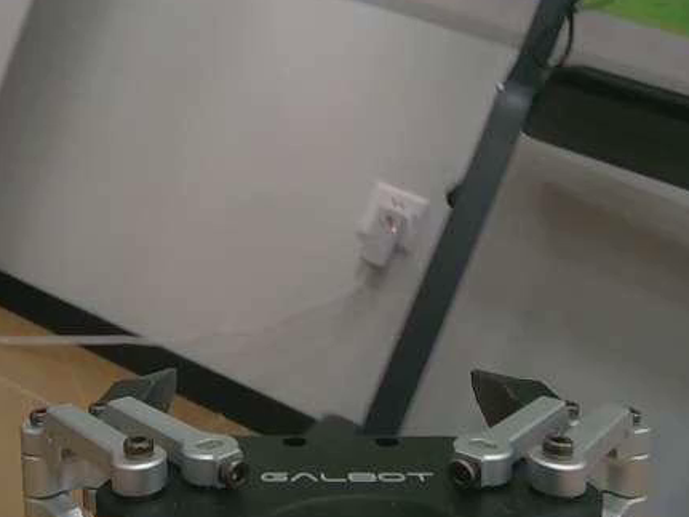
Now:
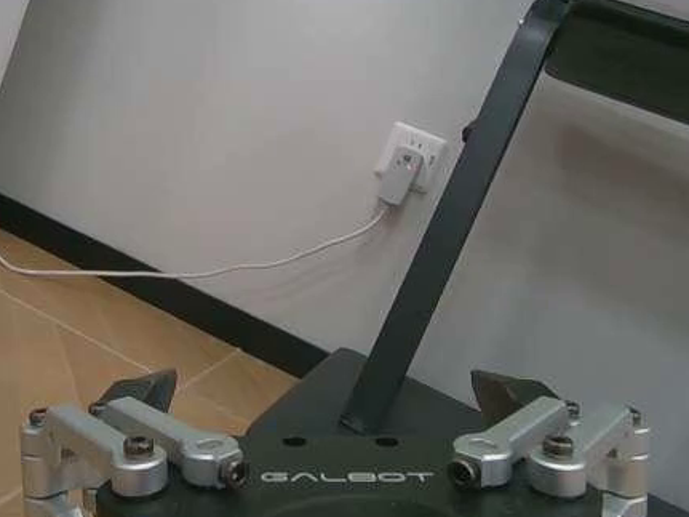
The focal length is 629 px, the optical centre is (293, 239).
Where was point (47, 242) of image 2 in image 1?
[21, 307]
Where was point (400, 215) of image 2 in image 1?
[385, 276]
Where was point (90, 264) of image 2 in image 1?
[67, 331]
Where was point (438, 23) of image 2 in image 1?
[417, 85]
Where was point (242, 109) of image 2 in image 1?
[223, 171]
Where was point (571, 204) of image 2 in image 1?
[555, 262]
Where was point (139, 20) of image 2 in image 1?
[119, 82]
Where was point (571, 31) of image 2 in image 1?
[552, 97]
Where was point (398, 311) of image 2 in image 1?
[388, 380]
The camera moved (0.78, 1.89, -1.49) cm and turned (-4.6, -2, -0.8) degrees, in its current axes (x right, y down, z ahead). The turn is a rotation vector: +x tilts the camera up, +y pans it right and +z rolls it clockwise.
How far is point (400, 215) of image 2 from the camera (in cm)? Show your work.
Match in image 1: (385, 276)
Lens distortion: small
Corrected for the turn = (385, 276) rotated by (4.6, 2, 0.8) degrees = (407, 227)
Parallax in y = 227 - 215 = 12 px
Pixels from centre = 227 - 239 = -12 px
Depth = (focal length * move down - pixels from centre * move ahead) / parallax = (629 * 1.89 - (-12) * (-1.49)) / 12 = (1188.81 - 17.88) / 12 = 1170.93 / 12 = 97.6 cm
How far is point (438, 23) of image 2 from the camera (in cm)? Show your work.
Match in image 1: (417, 85)
Lens distortion: small
Corrected for the turn = (417, 85) rotated by (4.6, 2, 0.8) degrees = (446, 31)
Parallax in x = 446 - 438 = 8 px, too small to triangulate
Depth ~ 93.8 cm
